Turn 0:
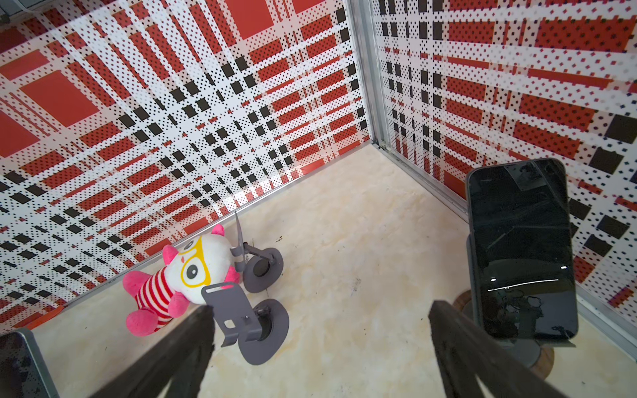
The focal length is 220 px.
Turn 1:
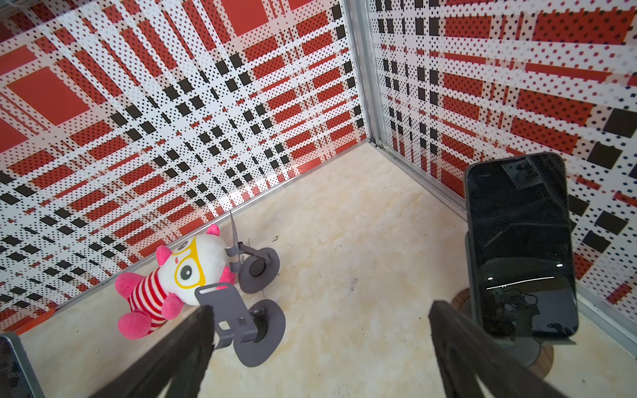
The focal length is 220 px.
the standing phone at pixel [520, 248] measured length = 14 centimetres.
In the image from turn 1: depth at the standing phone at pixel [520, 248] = 19 centimetres.
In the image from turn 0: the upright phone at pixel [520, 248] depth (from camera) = 19 centimetres.
